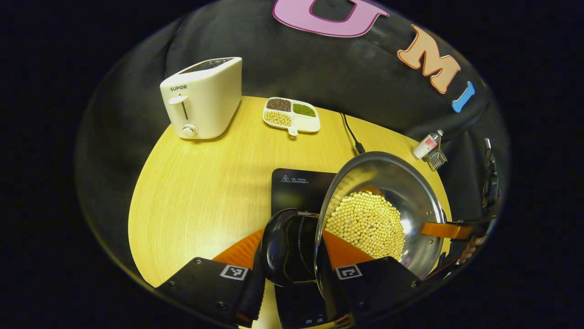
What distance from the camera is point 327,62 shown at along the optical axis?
28.7cm

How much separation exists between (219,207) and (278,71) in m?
0.396

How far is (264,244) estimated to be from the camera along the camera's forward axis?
10.3 centimetres

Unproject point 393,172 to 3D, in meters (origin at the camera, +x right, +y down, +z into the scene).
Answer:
(0.157, 0.006, 0.191)

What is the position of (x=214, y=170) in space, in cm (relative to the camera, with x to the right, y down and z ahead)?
(-14.0, 0.2, 23.3)

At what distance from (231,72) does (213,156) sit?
198 mm

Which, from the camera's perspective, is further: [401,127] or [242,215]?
[401,127]

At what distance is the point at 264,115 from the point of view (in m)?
0.330

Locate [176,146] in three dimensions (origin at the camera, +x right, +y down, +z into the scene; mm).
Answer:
(-249, -55, 234)

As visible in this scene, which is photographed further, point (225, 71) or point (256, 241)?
point (225, 71)

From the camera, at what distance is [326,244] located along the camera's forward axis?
4.01 inches

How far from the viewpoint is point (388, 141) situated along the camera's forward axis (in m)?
0.456

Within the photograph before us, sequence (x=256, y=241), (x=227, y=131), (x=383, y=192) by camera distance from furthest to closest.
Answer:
1. (x=227, y=131)
2. (x=383, y=192)
3. (x=256, y=241)

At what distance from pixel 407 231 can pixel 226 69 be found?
0.463 m

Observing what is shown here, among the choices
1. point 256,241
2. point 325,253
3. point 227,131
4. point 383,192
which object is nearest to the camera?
point 325,253

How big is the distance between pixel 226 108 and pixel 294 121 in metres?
0.168

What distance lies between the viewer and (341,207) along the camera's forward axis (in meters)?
0.187

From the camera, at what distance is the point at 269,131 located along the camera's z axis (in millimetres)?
322

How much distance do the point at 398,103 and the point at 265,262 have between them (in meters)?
0.625

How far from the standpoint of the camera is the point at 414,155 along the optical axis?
45.3 centimetres

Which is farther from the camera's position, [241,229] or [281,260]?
[241,229]

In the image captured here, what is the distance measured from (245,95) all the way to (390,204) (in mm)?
490
